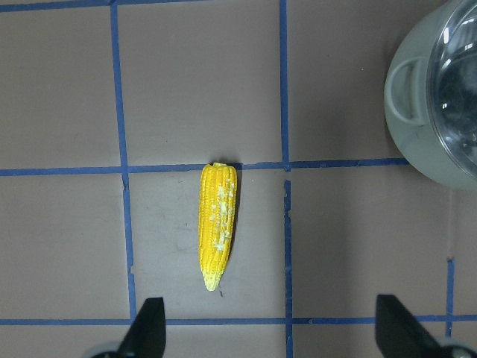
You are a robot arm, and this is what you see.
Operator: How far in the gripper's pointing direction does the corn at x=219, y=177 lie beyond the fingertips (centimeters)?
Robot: The corn at x=219, y=177 is 30.6 cm ahead.
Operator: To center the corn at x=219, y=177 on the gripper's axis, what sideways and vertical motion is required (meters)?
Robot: Shift 0.043 m left and 0.027 m up.
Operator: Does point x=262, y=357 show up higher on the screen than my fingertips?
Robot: No.
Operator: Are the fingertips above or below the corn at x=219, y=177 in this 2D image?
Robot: The fingertips appear below the corn at x=219, y=177 in the 2D image.
